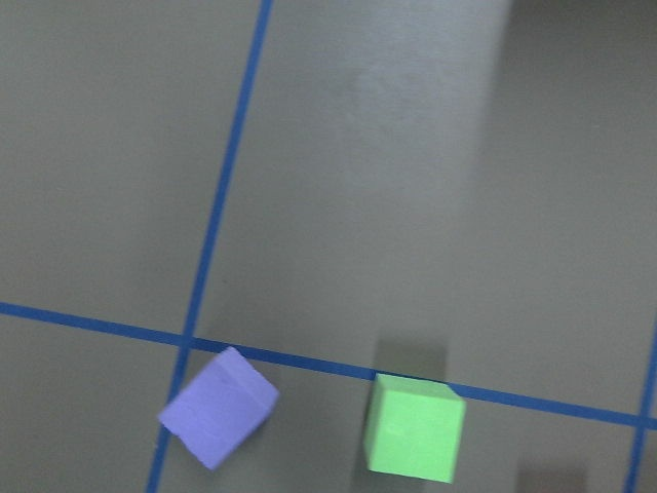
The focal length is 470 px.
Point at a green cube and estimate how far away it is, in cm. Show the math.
Position in the image: (416, 415)
Edges: (368, 420), (460, 435)
Size in the image = √((460 − 368)² + (435 − 420)²) = 93 px
Real size ≈ 7.0 cm
Distance = focal length × real size / size in the image = 470 × 7.0 / 93 = 35.4 cm
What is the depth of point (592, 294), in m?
0.409
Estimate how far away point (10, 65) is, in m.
0.425
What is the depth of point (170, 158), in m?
0.419
